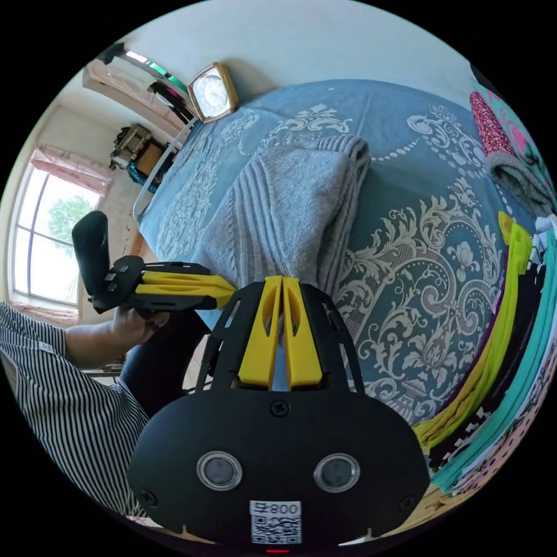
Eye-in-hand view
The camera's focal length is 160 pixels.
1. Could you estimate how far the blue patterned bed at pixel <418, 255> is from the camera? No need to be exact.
about 0.21 meters
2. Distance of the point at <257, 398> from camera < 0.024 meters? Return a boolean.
false
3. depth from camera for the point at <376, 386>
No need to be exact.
about 0.20 meters
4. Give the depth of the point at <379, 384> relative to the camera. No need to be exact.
about 0.20 meters
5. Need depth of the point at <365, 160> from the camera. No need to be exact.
about 0.22 meters
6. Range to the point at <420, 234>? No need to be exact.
about 0.21 meters
